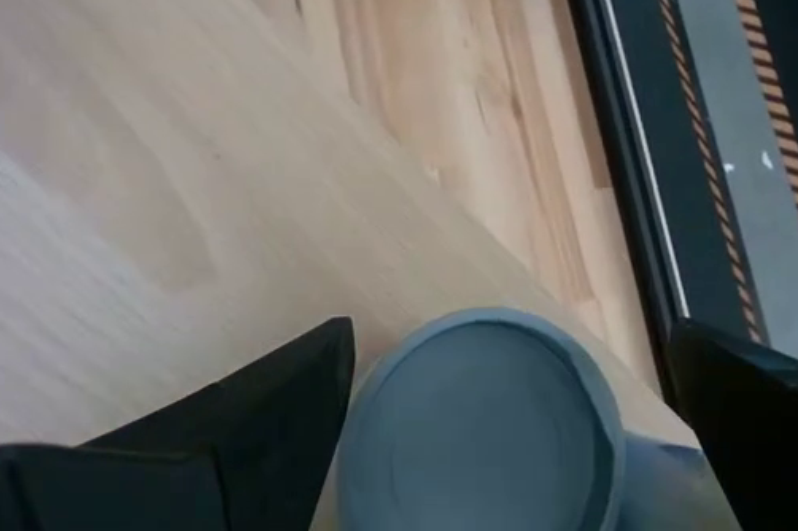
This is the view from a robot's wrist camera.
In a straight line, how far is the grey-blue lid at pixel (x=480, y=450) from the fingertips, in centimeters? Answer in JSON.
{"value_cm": 2.7}

